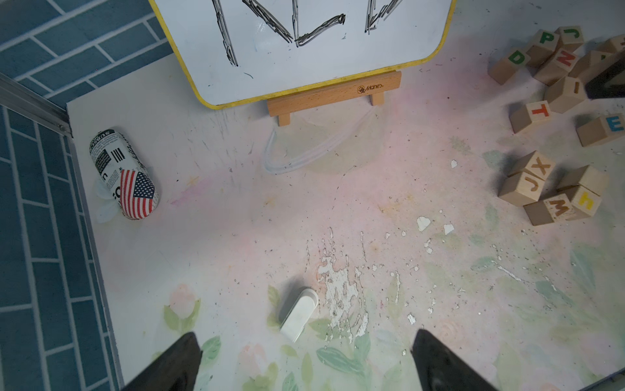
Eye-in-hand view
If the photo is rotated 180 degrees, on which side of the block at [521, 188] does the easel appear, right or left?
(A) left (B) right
B

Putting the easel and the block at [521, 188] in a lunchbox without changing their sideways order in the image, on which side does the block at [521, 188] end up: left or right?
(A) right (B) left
A

